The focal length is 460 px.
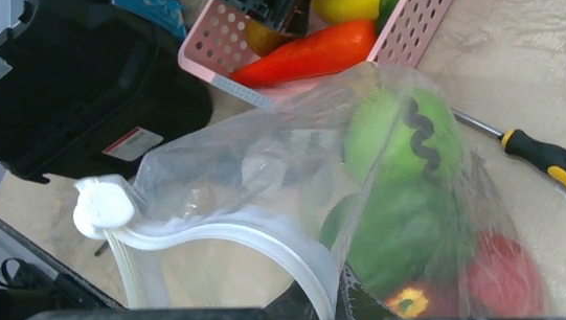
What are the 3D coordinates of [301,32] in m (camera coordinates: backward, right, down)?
(-0.451, 0.020, -0.127)

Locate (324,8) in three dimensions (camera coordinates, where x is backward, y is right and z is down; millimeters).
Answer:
(-446, 42, -150)

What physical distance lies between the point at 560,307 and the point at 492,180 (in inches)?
4.01

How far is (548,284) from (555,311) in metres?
0.018

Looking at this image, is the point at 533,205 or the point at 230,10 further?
the point at 230,10

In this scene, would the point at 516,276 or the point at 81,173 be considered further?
the point at 81,173

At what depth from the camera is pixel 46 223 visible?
644mm

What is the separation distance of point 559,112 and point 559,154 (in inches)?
1.84

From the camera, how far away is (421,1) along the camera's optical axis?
13.93 inches

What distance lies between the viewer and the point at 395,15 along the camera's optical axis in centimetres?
33.7

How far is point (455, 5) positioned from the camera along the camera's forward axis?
0.404 metres

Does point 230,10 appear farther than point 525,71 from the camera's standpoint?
Yes

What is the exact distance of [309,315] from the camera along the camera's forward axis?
9.0 cm

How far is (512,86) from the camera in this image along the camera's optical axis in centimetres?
35.4

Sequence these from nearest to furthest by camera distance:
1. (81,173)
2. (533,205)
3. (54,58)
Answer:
(533,205)
(54,58)
(81,173)

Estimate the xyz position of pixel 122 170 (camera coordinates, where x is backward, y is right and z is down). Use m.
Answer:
(-0.557, -0.186, 0.013)

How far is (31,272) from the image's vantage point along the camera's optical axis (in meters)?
0.608

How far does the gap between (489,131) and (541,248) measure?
3.88 inches

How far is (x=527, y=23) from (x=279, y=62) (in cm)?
23.2

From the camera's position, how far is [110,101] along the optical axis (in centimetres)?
44.3

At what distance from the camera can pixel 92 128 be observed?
1.508ft

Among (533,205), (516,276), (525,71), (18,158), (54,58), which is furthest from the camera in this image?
(18,158)

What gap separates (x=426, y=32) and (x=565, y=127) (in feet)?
0.457
